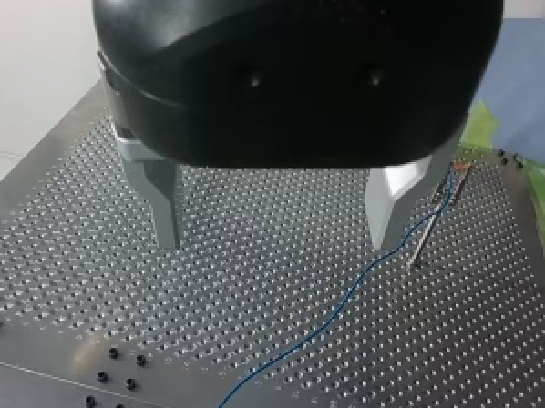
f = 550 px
<question>I'd like the distance from the camera to the spot at pixel 405,359. Answer in m.</question>
<answer>0.651 metres</answer>
<question>Camera distance of the spot at pixel 0,292? Answer in m.</question>
<answer>0.614 metres</answer>
<question>What's the depth to the spot at pixel 330,201? Answer in m.</question>
<answer>0.875 metres</answer>
<question>Tell me if the spot at pixel 35,275 is nearer to the camera than 0.29 metres. Reply YES or NO.</question>
<answer>NO</answer>
<question>From the camera's point of view, is the spot at pixel 347,197 more than 1.4 metres away? Reply YES or NO.</question>
<answer>NO</answer>
